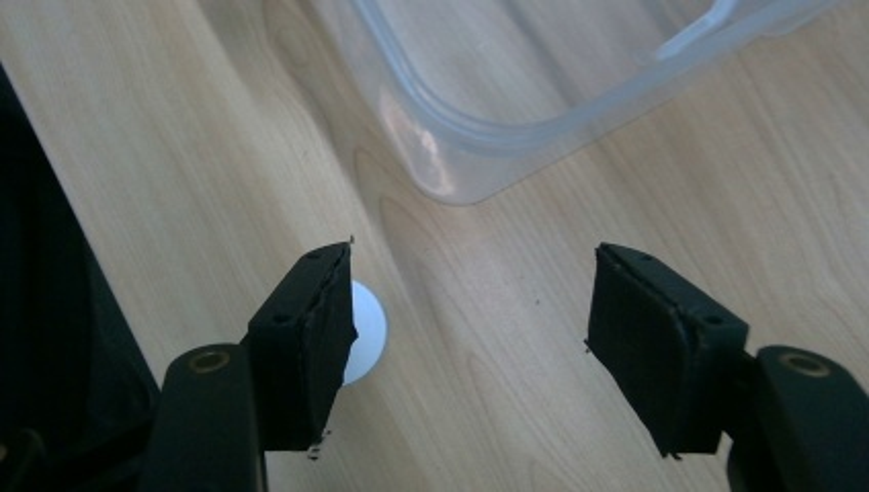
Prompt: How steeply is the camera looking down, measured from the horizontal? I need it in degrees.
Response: 80

